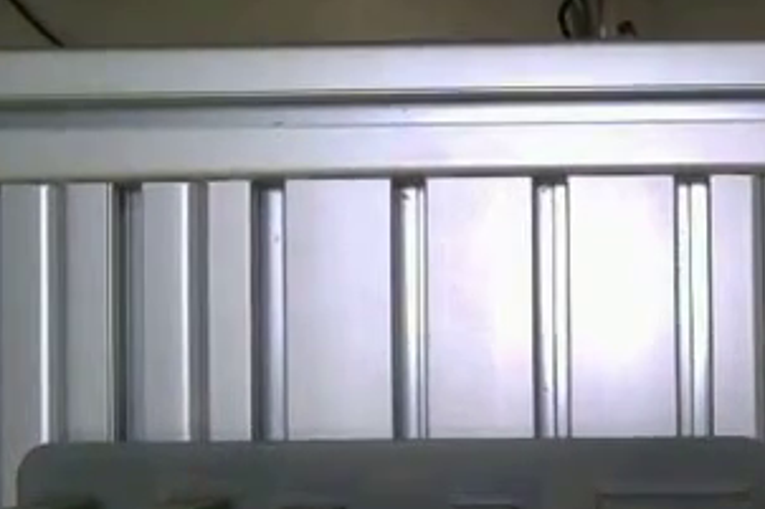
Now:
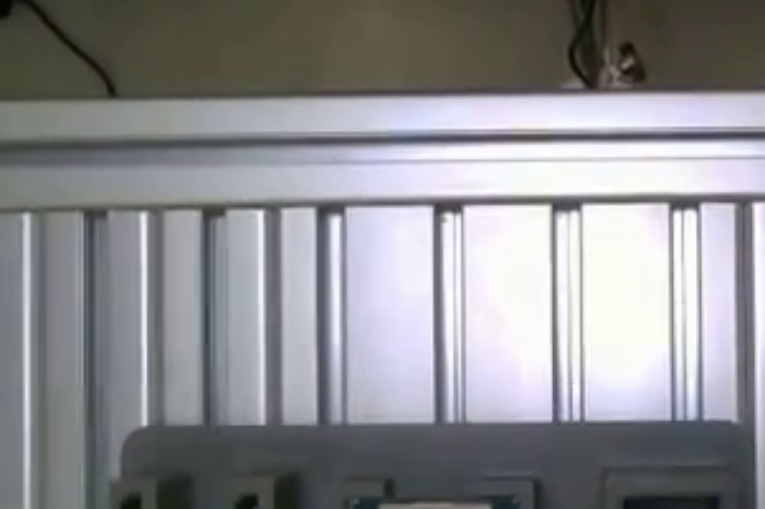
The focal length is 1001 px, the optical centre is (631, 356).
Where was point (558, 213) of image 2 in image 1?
[541, 189]
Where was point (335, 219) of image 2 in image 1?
[274, 194]
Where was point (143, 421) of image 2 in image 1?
[42, 437]
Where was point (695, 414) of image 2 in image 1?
[705, 428]
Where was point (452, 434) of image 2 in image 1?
[413, 452]
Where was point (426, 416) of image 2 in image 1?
[383, 431]
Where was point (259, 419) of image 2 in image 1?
[182, 433]
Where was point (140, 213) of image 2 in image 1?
[39, 188]
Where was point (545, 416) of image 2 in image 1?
[525, 431]
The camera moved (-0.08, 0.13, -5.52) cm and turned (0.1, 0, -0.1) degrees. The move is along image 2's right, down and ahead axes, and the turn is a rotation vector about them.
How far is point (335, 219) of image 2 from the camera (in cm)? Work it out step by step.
Same point in image 1: (274, 194)
Lens distortion: small
Without the rotation = (274, 194) rotated by (-0.1, 0, 0.1) degrees = (274, 195)
Disparity in x = 274 - 335 = -61 px
Pixels from centre = 274 - 631 = -357 px
Depth = (focal length * move right - pixels from centre * move ahead) / disparity = (1001 * (-0.08) - (-357) * (-5.52)) / (-61) = (-80.08 - 1970.64) / (-61) = -2050.72 / (-61) = 33.6 cm
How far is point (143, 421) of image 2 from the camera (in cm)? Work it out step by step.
Same point in image 1: (42, 437)
Lens distortion: small
Without the rotation = (42, 437) rotated by (-0.1, 0, 0.1) degrees = (42, 438)
Disparity in x = 42 - 143 = -101 px
Pixels from centre = 42 - 631 = -589 px
Depth = (focal length * move right - pixels from centre * move ahead) / disparity = (1001 * (-0.08) - (-589) * (-5.52)) / (-101) = (-80.08 - 3251.28) / (-101) = -3331.36 / (-101) = 33.0 cm
